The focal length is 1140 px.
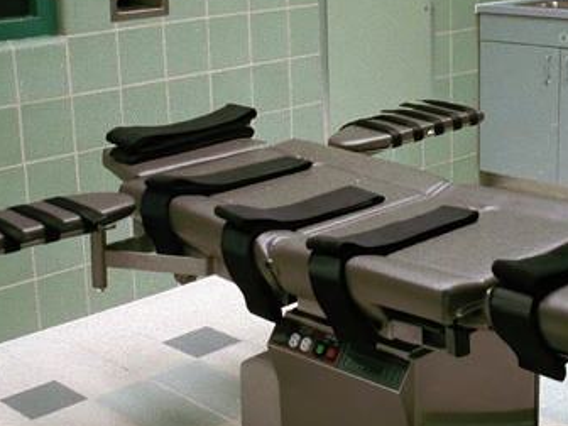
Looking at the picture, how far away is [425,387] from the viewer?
247cm

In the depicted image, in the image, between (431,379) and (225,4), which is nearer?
(431,379)

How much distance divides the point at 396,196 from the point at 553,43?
2.58 metres

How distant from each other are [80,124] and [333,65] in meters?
1.20

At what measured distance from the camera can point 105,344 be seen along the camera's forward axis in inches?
156

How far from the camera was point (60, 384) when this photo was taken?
365cm

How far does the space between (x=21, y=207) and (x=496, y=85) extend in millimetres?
3196

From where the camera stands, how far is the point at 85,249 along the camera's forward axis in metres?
4.15

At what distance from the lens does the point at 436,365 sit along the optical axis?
2.48m

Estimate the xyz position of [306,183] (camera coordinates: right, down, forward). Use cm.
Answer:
(6, -7, 289)

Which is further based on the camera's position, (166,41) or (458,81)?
(458,81)

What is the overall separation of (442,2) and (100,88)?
1.81m

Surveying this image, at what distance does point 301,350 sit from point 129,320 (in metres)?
1.60

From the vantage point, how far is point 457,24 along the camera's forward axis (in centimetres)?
525

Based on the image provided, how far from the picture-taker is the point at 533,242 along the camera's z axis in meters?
2.36

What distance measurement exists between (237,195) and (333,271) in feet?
1.99

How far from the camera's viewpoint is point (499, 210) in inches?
102

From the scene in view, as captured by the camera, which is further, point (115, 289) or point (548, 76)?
point (548, 76)

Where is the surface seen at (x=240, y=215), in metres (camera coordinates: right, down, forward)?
(-0.09, 0.01, 2.48)

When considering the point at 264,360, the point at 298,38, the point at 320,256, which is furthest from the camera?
the point at 298,38

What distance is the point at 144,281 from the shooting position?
4333 millimetres

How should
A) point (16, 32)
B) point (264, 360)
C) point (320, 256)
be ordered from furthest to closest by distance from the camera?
1. point (16, 32)
2. point (264, 360)
3. point (320, 256)

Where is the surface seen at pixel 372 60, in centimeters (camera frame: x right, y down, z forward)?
(38, -66, 491)
